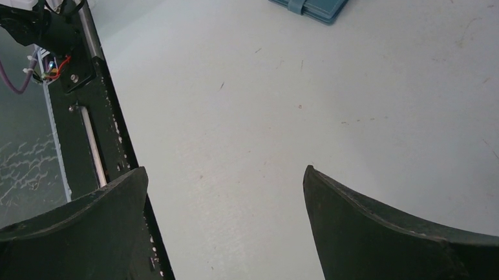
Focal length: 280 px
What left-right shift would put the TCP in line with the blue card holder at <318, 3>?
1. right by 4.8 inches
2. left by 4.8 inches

1. right by 4.8 inches

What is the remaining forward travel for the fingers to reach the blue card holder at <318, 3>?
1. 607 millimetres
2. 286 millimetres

2. 286 millimetres

